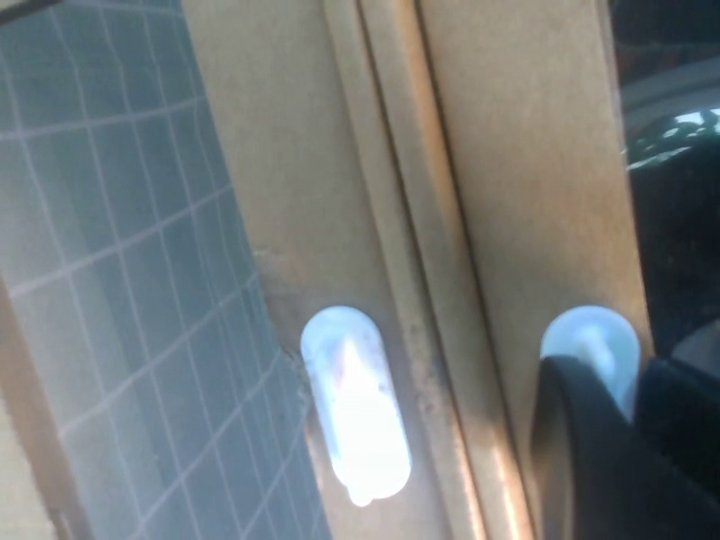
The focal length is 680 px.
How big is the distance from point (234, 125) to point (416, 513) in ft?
0.273

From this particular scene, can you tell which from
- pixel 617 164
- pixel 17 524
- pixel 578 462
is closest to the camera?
pixel 578 462

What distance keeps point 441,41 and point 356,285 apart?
45 mm

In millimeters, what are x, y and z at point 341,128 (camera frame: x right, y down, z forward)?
(-2, -26, 117)

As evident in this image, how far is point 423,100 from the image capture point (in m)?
0.112

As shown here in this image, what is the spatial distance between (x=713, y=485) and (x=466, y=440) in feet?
0.144

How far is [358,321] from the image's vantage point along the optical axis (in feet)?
0.413

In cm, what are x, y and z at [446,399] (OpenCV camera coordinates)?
(1.7, 2.3, 12.5)

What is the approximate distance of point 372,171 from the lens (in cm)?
11.7

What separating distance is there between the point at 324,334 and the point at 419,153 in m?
0.039

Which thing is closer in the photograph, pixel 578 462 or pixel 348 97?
pixel 578 462

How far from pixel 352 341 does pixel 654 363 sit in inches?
2.02

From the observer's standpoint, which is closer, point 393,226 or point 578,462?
point 578,462

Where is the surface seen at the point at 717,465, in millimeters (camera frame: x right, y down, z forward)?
(49, 25, 92)

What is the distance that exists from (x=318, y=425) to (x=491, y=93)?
0.073 m

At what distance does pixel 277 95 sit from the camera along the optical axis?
12.0 centimetres

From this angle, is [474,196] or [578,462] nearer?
[578,462]

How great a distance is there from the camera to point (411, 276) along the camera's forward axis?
121 millimetres

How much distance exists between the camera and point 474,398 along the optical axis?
0.123 metres

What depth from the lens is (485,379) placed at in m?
0.122

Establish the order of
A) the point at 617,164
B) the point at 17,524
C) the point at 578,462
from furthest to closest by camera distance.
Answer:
1. the point at 17,524
2. the point at 617,164
3. the point at 578,462

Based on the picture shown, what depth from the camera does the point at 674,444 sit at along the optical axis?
10.3 cm

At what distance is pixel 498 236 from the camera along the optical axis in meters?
0.116
